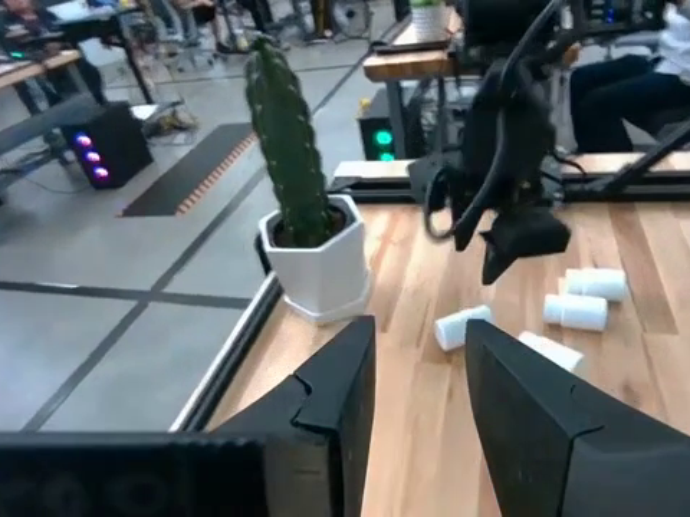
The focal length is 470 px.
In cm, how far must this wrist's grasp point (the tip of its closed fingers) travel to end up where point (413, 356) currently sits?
49.1

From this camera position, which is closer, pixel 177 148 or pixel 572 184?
pixel 572 184

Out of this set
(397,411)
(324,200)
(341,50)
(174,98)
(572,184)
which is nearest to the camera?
(397,411)

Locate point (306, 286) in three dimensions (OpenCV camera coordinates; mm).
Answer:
(-49, 37, 622)

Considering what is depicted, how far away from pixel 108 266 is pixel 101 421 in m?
1.127

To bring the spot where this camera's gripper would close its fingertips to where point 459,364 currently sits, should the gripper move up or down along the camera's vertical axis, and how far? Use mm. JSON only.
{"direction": "down", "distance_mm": 109}

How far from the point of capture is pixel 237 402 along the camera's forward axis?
0.581 metres

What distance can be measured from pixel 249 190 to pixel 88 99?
1.811 metres

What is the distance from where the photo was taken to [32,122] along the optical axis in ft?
11.402

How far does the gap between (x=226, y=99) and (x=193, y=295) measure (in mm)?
3207

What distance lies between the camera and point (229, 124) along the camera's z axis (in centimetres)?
421.9

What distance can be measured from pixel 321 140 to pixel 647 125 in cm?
222.4

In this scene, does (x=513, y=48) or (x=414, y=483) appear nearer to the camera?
(x=513, y=48)

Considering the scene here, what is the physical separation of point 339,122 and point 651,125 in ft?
7.708

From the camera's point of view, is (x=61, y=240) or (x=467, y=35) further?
(x=61, y=240)

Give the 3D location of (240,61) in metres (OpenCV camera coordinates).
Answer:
(-1.300, -2.492, 5.998)

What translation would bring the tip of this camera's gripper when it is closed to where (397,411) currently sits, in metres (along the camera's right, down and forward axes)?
(0.041, 0.154, 0.416)

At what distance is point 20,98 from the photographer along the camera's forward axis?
3.738 meters

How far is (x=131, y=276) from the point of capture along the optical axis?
250.5 centimetres

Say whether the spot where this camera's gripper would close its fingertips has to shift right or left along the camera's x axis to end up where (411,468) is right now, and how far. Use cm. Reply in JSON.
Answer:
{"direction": "right", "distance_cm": 4.9}

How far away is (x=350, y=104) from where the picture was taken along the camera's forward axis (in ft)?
13.309

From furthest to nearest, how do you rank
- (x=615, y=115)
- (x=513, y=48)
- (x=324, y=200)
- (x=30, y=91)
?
1. (x=30, y=91)
2. (x=615, y=115)
3. (x=324, y=200)
4. (x=513, y=48)

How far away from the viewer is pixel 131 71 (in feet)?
15.524

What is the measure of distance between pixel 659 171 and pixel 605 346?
422 mm

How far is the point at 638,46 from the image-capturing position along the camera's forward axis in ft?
6.943

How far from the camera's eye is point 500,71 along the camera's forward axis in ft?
1.033

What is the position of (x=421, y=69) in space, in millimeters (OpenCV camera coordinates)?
(287, -701, 1710)
